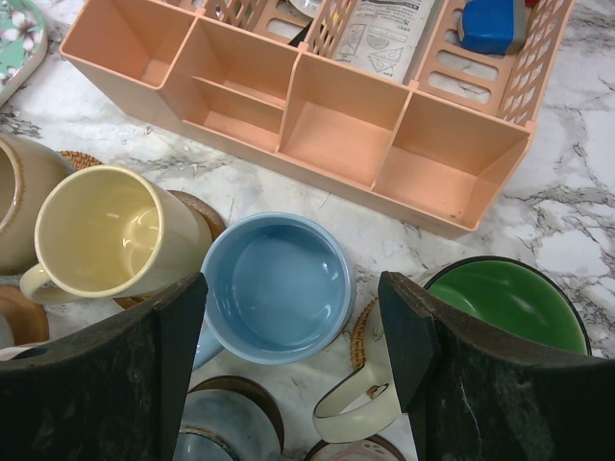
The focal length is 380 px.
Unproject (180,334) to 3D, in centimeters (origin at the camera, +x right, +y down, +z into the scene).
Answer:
(-4.0, 3.2, 11.7)

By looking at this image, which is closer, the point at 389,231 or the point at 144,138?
the point at 389,231

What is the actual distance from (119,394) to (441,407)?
70 mm

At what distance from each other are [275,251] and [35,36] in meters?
0.32

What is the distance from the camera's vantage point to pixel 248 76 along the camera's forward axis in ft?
1.04

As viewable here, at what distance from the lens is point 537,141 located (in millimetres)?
332

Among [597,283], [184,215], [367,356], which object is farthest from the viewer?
[597,283]

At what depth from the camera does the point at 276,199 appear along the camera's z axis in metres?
0.33

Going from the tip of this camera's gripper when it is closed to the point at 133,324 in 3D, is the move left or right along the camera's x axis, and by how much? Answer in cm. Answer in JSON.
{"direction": "left", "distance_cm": 3.6}

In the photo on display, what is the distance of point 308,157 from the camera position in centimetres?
30.9

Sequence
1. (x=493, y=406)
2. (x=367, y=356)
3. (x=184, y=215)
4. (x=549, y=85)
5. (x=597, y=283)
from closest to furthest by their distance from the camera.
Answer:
(x=493, y=406)
(x=184, y=215)
(x=367, y=356)
(x=597, y=283)
(x=549, y=85)

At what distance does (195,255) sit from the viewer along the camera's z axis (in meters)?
0.28

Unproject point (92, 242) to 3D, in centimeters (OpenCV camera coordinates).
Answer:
(-15.5, 0.7, 26.9)

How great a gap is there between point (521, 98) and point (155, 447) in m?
0.32

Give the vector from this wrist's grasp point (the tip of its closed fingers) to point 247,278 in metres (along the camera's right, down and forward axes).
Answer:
(-0.041, 0.017, 0.143)

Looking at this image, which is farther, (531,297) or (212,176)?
(212,176)

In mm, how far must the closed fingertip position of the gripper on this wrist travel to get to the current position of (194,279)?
37

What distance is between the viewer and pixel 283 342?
294 mm

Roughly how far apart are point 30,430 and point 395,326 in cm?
9.7

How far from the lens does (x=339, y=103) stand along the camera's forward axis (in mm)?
301

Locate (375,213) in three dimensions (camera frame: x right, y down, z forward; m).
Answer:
(0.057, -0.016, 0.325)

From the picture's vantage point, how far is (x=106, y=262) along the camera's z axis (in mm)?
280

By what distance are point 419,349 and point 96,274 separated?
9.35 inches

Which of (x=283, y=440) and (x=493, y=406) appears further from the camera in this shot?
(x=283, y=440)

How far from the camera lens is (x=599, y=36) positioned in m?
0.35

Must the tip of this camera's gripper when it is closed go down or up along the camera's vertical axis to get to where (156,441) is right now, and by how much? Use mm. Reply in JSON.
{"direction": "down", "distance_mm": 37}

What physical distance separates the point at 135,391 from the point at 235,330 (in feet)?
0.50
